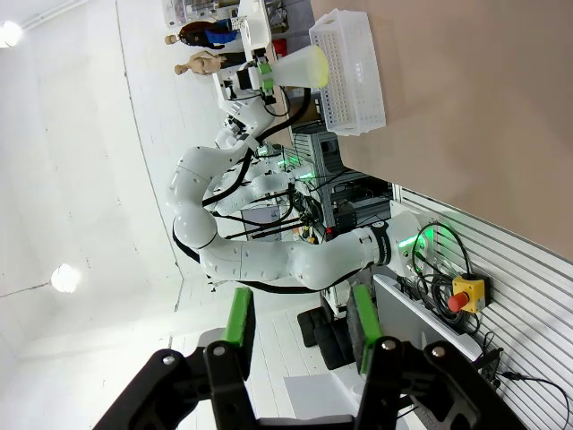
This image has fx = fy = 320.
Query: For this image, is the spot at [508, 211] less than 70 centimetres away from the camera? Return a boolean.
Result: True
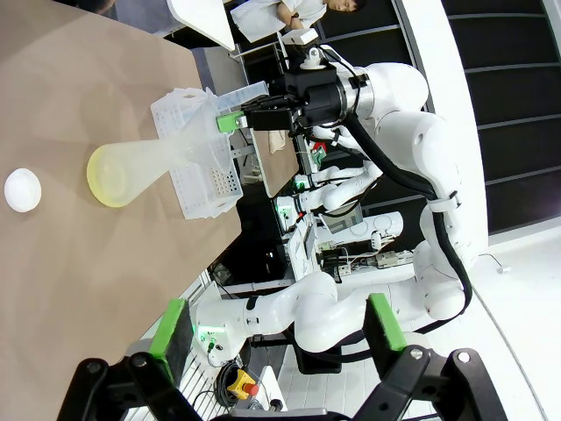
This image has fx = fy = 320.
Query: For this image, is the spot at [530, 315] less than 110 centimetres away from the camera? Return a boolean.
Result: False
